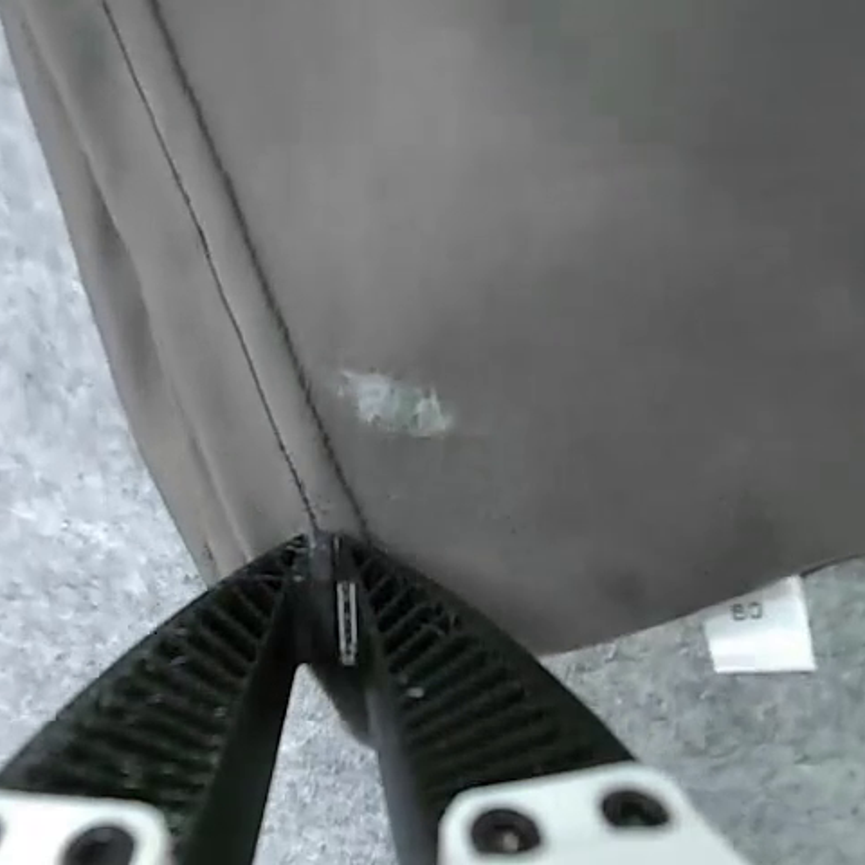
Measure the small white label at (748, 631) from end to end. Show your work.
True size ≈ 1.8 cm
Edges: (705, 639), (808, 622)
Size in the image = √((808 − 705)² + (639 − 622)²) = 104 px
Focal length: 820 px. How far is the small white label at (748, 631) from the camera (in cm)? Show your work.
Depth = focal length × true size ÷ size in the image = 820 × 1.8 ÷ 104 = 14.2 cm
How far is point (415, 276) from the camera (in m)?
0.126
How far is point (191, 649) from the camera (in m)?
0.098
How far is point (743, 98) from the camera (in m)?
0.123
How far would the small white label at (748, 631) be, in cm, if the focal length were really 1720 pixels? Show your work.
Depth = focal length × true size ÷ size in the image = 1720 × 1.8 ÷ 104 = 29.8 cm
